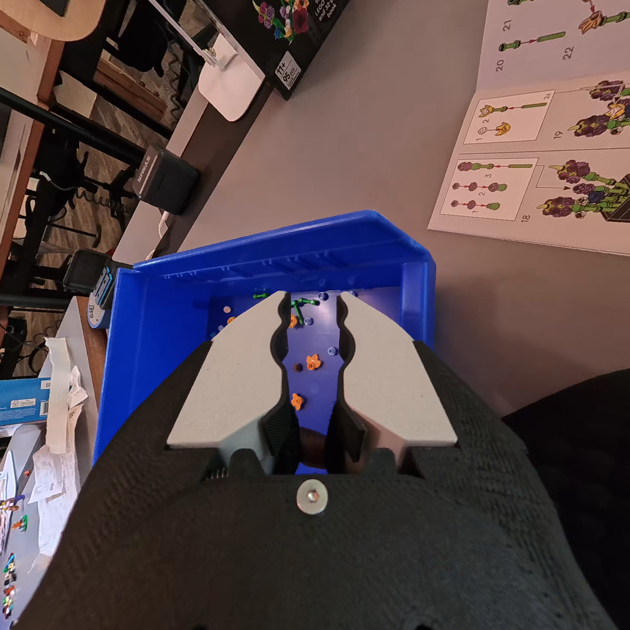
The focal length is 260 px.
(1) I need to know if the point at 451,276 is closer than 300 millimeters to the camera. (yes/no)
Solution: yes
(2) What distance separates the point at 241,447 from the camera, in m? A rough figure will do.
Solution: 0.06 meters
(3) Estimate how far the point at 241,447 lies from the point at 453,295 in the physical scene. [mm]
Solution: 178 millimeters
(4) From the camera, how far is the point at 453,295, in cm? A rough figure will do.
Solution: 19 centimeters
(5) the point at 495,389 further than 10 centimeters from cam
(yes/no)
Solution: yes
